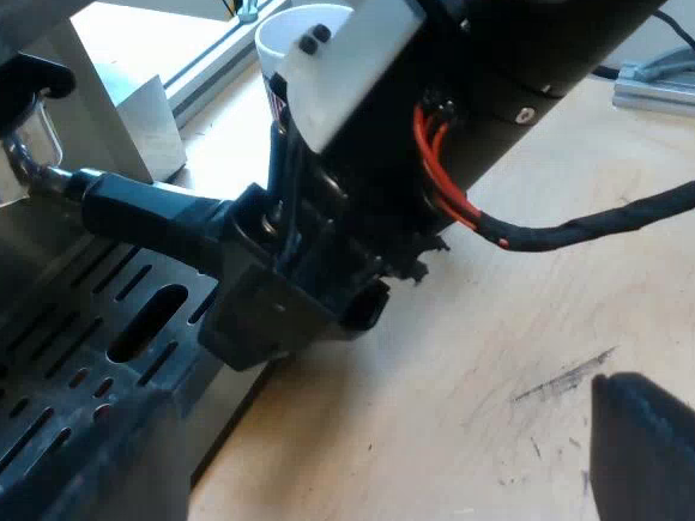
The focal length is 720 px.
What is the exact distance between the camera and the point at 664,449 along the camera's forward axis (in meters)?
0.092

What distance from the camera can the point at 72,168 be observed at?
42.0cm

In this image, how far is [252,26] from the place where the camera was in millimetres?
677

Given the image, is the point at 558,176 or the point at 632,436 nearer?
the point at 632,436

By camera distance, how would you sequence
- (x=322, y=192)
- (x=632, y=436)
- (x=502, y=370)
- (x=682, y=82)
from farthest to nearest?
1. (x=682, y=82)
2. (x=502, y=370)
3. (x=322, y=192)
4. (x=632, y=436)

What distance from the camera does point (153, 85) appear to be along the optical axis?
1.729ft

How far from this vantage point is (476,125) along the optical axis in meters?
0.207

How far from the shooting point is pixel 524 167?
0.540 meters

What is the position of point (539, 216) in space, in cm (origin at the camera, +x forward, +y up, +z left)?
(49.8, 3.1, -13.2)

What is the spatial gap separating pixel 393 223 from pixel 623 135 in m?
0.399

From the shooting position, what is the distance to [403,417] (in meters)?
0.390

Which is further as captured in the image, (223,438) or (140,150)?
(140,150)

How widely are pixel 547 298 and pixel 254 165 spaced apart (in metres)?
0.254

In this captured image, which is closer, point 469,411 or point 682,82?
point 469,411

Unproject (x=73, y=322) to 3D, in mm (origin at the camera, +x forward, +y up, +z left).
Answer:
(387, -33, 143)

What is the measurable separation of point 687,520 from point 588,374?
32.7 centimetres

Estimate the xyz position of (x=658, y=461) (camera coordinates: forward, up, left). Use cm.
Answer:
(9.4, -2.6, -4.0)

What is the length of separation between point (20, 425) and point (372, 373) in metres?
0.180

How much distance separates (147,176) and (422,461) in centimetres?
25.1

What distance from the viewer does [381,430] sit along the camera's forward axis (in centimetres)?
38.5

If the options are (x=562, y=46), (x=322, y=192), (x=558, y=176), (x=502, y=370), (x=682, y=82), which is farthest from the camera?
(x=682, y=82)

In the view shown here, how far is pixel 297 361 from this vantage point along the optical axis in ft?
1.396

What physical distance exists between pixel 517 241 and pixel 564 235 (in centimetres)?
1.4
